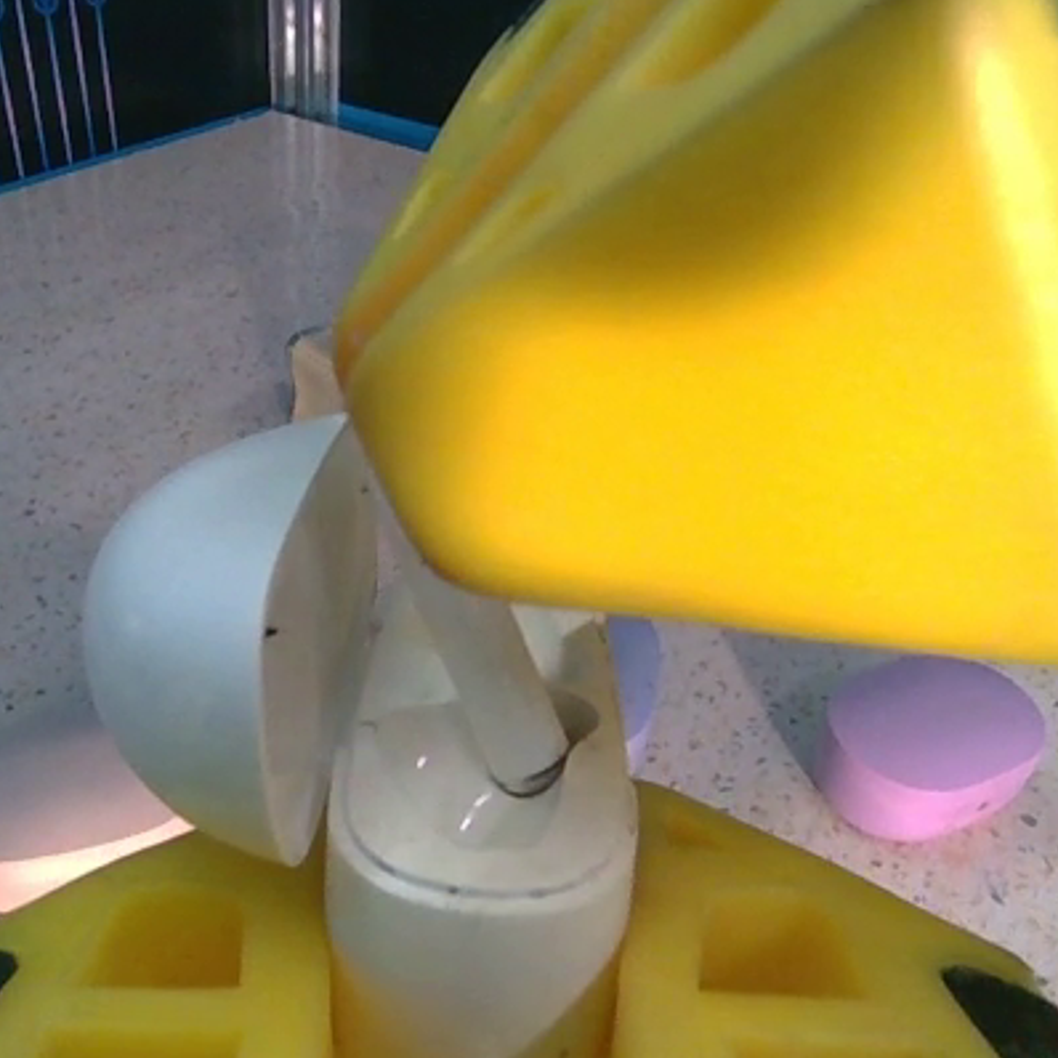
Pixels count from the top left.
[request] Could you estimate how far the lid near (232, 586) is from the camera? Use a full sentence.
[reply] In this image, the depth of the lid near (232, 586) is roughly 60 mm.
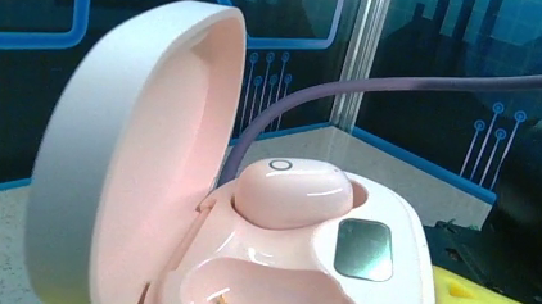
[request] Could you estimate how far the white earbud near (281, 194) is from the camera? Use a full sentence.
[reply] In this image, the depth of the white earbud near (281, 194) is roughly 84 mm.
